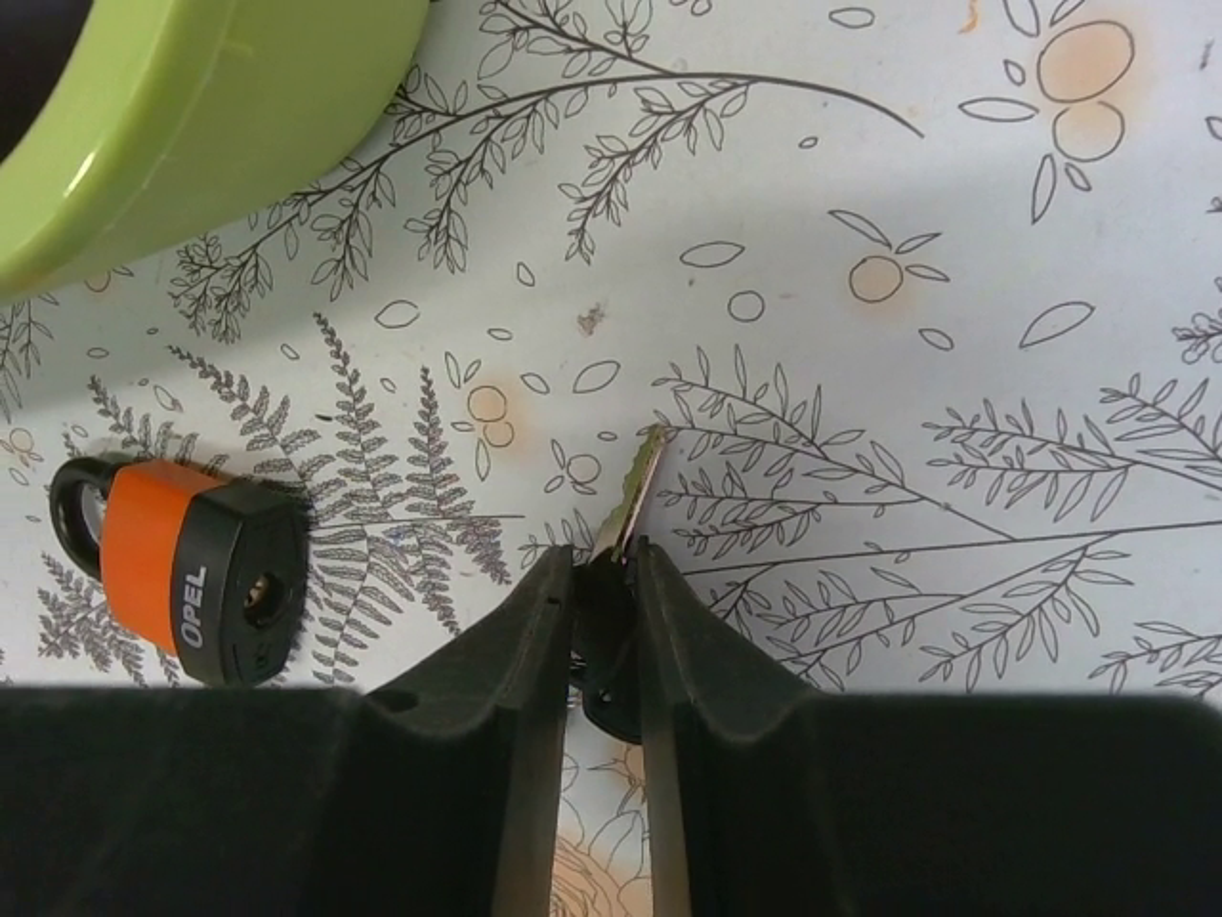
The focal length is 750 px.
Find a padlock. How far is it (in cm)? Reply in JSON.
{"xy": [197, 554], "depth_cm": 15.7}
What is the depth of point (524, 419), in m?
0.153
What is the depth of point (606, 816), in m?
0.170
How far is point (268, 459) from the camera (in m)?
0.175
